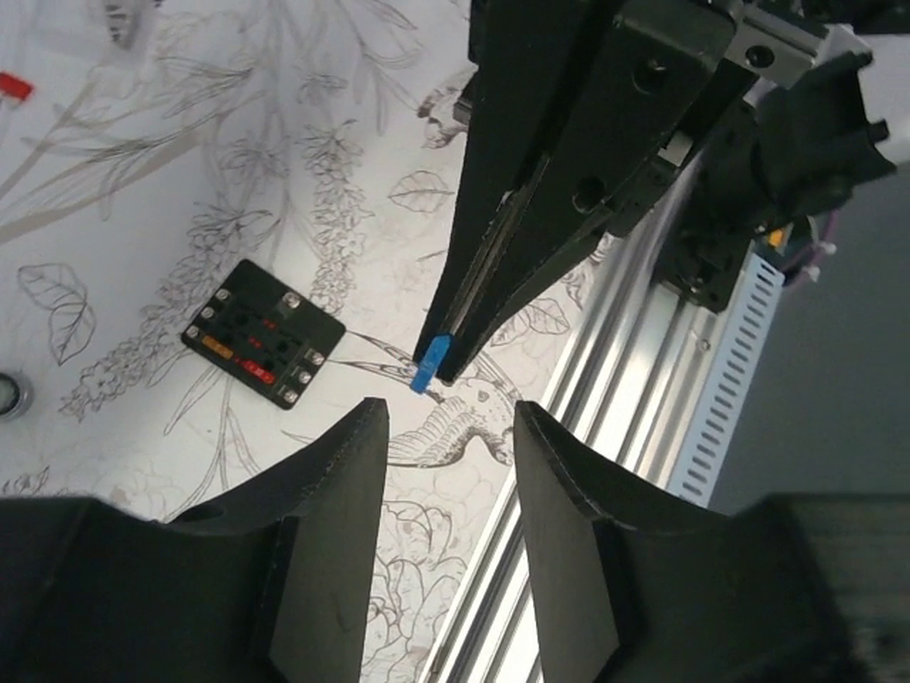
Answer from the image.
(1) For the blue fuse, what's the left/right correction for the gripper?
Solution: Right: 0.002 m.
(2) Report the distance the blue fuse lies ahead of the fingertips along the gripper's heading.
Solution: About 0.028 m.
